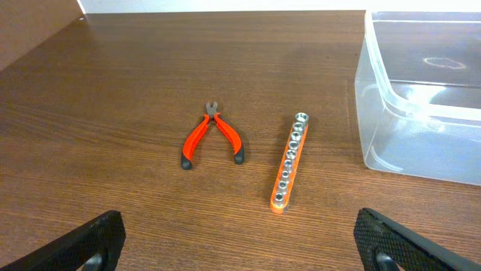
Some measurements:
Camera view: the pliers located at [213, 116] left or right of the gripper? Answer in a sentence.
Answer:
From the hand's current position, the pliers located at [213, 116] is to the left.
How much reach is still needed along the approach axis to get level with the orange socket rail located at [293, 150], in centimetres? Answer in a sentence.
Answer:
Measured along the approach axis, the fingertips are short of the orange socket rail located at [293, 150] by 16.1 centimetres.
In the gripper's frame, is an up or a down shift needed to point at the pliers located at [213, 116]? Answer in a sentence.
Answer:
To aim directly at the pliers located at [213, 116], the end effector must shift, in its own frame, down.
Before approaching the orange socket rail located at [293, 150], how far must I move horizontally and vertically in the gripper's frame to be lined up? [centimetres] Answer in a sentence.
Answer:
To line the gripper up with the orange socket rail located at [293, 150] in its own frame, it should move 5.7 centimetres right and 5.9 centimetres down.
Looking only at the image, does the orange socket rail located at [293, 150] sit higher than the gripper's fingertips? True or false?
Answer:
True.
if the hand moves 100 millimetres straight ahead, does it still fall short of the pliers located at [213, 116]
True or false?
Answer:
true
